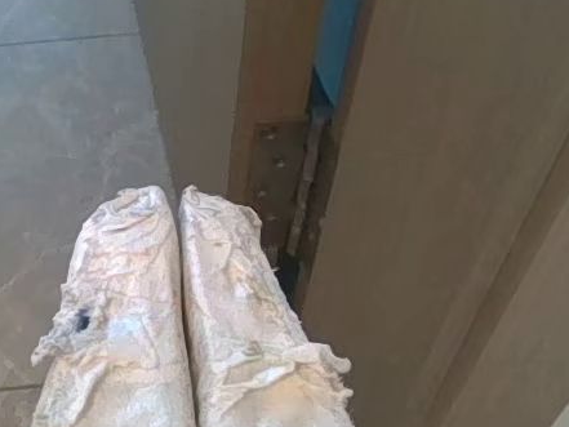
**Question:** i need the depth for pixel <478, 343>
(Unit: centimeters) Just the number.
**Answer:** 46.9

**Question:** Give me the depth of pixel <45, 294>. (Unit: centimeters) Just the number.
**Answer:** 92.2

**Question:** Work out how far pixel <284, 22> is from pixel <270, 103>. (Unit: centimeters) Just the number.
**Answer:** 7.2

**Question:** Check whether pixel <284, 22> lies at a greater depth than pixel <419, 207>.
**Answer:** Yep.

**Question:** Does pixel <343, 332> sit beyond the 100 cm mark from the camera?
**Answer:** Nope.

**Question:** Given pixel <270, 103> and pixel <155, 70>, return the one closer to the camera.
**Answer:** pixel <270, 103>

